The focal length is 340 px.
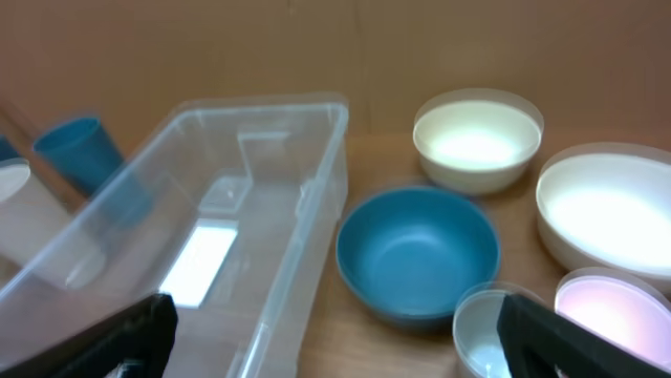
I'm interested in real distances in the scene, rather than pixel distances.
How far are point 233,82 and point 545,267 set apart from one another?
56.8 centimetres

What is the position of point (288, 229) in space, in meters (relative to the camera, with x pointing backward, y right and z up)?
(-0.487, -0.062, -0.060)

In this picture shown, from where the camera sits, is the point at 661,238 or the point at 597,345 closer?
the point at 597,345

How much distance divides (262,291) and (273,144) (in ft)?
0.704

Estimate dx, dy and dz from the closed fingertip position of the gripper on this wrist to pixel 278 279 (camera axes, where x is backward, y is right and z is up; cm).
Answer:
(-17.6, -4.3, -3.8)

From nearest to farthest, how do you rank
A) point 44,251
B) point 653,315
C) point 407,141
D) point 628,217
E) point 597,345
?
1. point 597,345
2. point 653,315
3. point 44,251
4. point 628,217
5. point 407,141

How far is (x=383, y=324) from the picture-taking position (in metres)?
0.365

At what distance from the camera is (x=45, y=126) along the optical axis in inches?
33.16

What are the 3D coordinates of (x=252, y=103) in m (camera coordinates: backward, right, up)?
(-0.654, -0.155, 0.162)

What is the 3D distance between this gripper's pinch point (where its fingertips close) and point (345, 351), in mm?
291

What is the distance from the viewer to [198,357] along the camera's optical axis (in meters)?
0.374

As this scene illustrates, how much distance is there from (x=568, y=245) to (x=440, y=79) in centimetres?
31.7

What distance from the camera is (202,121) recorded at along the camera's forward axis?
53.5 cm

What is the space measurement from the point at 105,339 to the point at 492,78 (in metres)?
0.574

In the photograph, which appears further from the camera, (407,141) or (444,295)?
(407,141)

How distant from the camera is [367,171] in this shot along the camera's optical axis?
0.558 m

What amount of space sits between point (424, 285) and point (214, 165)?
0.388 meters

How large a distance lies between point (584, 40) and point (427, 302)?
0.410m

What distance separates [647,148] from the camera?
48.3 centimetres

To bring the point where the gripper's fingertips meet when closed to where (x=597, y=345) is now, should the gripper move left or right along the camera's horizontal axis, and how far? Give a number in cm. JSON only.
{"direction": "right", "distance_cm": 5.0}

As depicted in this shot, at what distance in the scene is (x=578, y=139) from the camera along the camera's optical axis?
0.524m

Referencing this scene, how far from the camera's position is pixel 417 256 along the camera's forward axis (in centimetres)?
41.6

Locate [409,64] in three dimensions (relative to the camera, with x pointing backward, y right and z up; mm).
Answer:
(-535, 121, 194)

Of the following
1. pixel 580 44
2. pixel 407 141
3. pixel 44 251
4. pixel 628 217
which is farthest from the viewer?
pixel 407 141

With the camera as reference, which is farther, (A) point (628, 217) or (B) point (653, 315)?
(A) point (628, 217)

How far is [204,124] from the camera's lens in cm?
53.8

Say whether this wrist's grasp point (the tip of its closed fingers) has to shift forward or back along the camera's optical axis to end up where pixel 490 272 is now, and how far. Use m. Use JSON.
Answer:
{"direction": "forward", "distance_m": 0.235}
